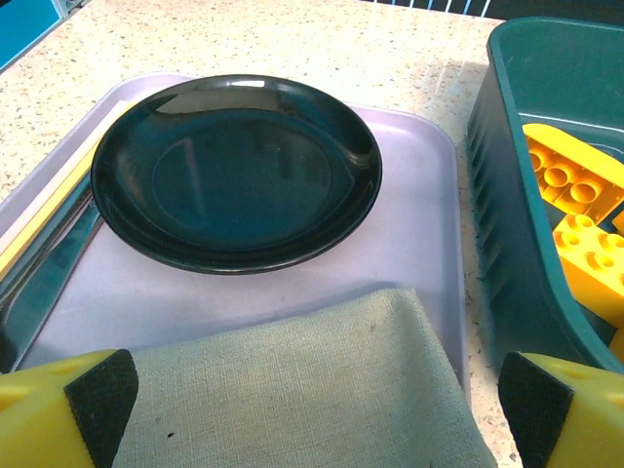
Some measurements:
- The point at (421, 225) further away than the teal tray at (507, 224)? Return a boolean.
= true
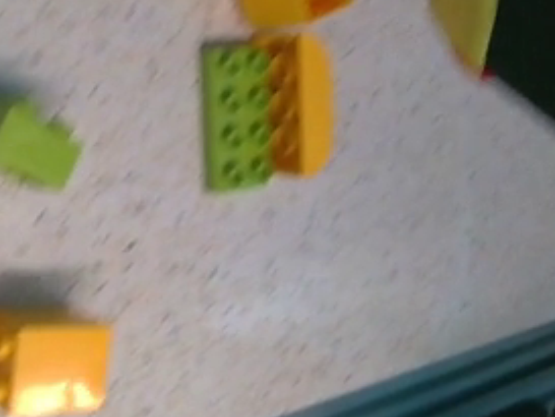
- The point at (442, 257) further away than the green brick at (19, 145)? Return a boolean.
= true
